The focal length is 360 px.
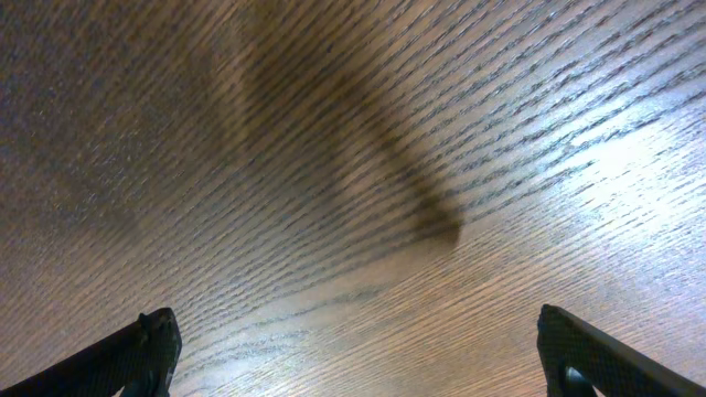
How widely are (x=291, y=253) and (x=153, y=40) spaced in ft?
0.240

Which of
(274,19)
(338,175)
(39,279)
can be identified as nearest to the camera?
(274,19)

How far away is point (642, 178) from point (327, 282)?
0.103 meters

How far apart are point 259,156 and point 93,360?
0.061 m

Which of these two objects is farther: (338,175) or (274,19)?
(338,175)

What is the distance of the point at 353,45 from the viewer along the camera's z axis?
8.8 cm

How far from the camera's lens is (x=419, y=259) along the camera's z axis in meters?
0.120

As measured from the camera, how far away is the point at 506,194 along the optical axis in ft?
0.351

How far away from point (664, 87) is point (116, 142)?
0.149 meters

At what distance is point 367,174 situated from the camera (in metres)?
0.105

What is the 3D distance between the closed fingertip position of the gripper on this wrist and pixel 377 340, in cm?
5.3

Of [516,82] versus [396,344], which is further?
[396,344]

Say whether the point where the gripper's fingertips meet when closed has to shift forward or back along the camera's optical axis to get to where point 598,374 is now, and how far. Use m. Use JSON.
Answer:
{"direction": "back", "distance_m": 0.027}

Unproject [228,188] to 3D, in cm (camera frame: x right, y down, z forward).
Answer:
(-3.7, -0.3, 11.0)

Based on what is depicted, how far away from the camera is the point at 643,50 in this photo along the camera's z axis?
8.6 centimetres

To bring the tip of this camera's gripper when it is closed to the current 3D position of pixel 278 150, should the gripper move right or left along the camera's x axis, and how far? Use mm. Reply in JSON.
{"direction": "left", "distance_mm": 20}

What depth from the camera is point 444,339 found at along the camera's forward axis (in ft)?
0.459

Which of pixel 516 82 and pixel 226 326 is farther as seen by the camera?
pixel 226 326

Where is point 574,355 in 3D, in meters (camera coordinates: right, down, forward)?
(0.048, 0.034, 0.076)

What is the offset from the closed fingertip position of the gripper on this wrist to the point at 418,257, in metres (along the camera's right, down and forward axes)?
(0.023, -0.015, 0.025)

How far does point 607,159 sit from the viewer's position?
0.100m

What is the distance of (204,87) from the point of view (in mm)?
95

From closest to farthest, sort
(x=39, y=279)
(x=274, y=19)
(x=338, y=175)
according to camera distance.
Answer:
(x=274, y=19) → (x=338, y=175) → (x=39, y=279)

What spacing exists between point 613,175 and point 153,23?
5.14 inches

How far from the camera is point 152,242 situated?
0.122m

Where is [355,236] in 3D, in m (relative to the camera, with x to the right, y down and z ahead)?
(0.002, 0.013, 0.117)
